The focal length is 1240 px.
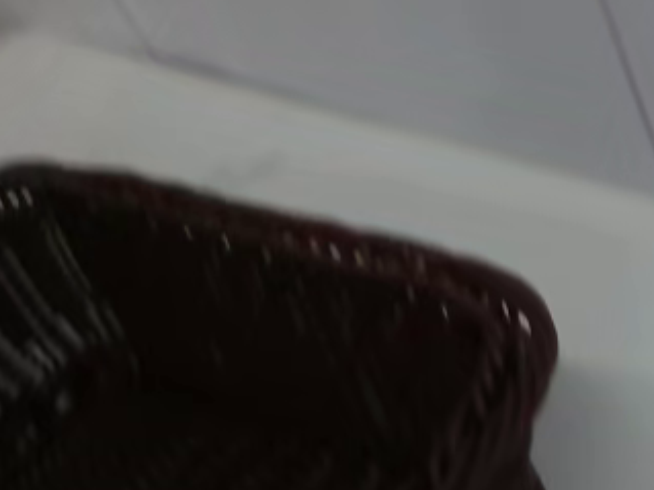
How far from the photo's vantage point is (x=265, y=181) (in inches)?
22.44

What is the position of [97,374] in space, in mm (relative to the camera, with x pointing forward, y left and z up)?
(489, 87, -50)

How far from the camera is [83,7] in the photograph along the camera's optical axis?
70.1 cm

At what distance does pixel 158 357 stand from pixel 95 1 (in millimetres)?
275

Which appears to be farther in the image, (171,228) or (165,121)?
(165,121)

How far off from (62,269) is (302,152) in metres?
0.141

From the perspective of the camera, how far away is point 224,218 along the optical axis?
39.1cm

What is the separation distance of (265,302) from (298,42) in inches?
7.52

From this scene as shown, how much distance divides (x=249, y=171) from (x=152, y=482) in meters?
0.184

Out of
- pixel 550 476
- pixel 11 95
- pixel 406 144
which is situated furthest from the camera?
pixel 11 95

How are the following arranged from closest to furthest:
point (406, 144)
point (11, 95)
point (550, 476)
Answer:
point (550, 476), point (406, 144), point (11, 95)

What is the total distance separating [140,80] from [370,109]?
189mm

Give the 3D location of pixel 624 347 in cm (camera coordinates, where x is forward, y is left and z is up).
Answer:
(41.3, -10.1, -3.5)

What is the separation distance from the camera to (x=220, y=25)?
594mm

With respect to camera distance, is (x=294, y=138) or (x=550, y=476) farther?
(x=294, y=138)

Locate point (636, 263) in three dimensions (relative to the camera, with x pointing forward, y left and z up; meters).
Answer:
(0.439, -0.111, -0.007)

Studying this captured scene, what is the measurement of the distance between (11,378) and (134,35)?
25.2 centimetres

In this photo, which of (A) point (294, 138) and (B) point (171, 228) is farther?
(A) point (294, 138)

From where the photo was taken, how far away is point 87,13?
27.57 inches

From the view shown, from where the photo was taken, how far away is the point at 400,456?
1.282 feet

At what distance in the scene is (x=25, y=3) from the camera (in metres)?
0.756

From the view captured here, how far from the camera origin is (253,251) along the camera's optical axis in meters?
0.381

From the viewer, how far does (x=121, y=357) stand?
489 mm
